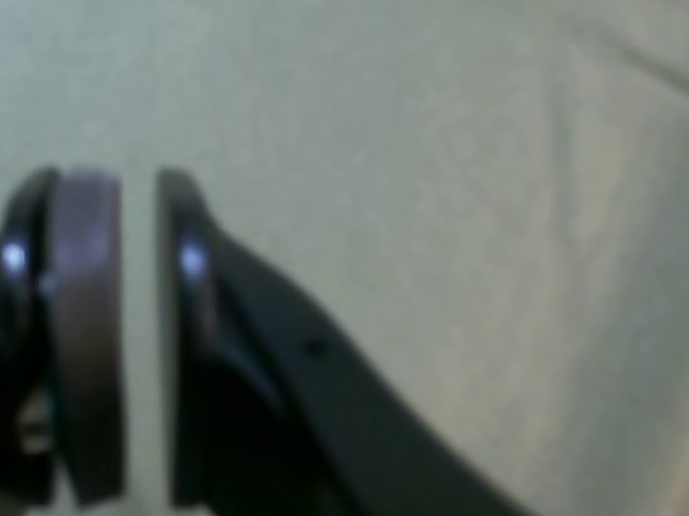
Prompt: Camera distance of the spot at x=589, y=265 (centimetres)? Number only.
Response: 21.4

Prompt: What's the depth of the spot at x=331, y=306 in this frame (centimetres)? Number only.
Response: 19.7

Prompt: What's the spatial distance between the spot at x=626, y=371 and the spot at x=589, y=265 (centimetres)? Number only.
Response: 2.7

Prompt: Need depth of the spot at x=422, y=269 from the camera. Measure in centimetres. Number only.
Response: 20.3

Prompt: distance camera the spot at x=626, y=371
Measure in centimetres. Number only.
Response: 21.5

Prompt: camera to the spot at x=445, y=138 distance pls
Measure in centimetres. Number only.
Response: 20.5

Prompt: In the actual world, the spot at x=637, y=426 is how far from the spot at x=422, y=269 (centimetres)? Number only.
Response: 6.5

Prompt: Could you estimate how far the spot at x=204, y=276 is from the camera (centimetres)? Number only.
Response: 9.2

